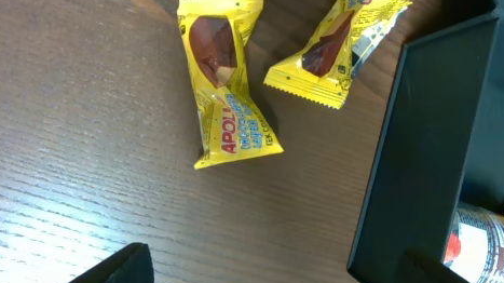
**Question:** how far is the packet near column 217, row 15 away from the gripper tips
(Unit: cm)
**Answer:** Estimated at 15.9 cm.

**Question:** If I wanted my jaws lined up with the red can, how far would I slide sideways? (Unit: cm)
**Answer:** It comes to 14.3 cm to the right.

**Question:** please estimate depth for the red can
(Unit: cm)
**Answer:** Roughly 21.6 cm.

